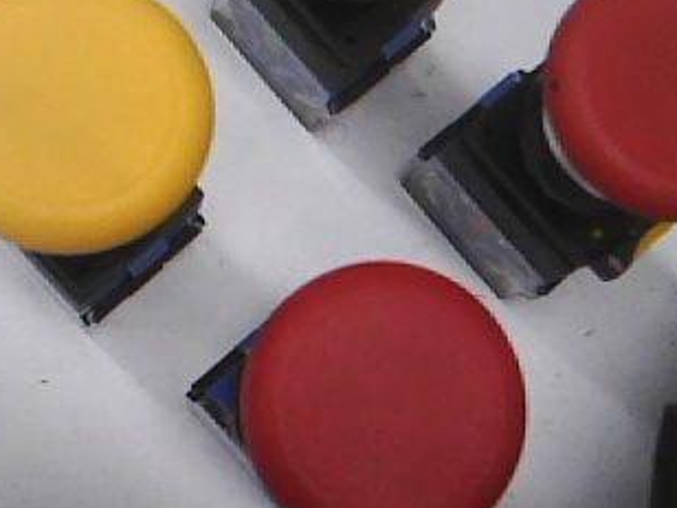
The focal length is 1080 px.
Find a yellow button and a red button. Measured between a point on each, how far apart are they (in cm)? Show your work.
Yellow button: pixel (64, 84), depth ≈ 14.1 cm
Red button: pixel (383, 407), depth ≈ 14.0 cm
Offset across the image ≈ 5.9 cm
Depth offset = 14.1 - 14.0 = 0.1 cm
Total distance = √(offset across the image² + depth offset²) = √(5.9² + 0.1²) = 5.9 cm
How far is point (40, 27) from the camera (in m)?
0.14
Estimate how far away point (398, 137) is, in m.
0.23
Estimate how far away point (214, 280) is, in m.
0.22
